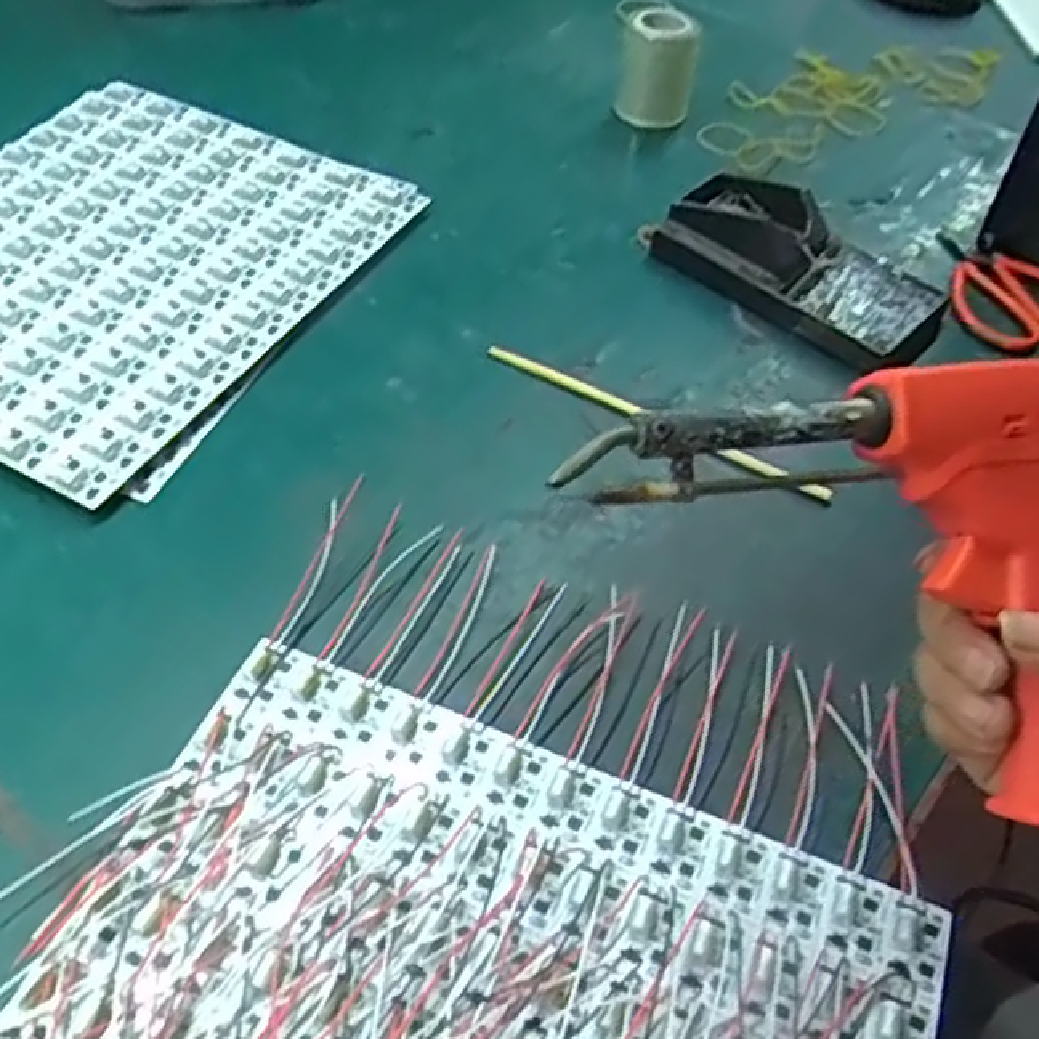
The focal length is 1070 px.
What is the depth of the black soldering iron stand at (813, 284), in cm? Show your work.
Endpoints: (680, 199), (933, 343)
True size ≈ 16.8 cm
Apparent size = √((933 − 680)² + (343 − 199)²) = 291 px
Depth = focal length × true size / apparent size = 1070 × 16.8 / 291 = 61.8 cm
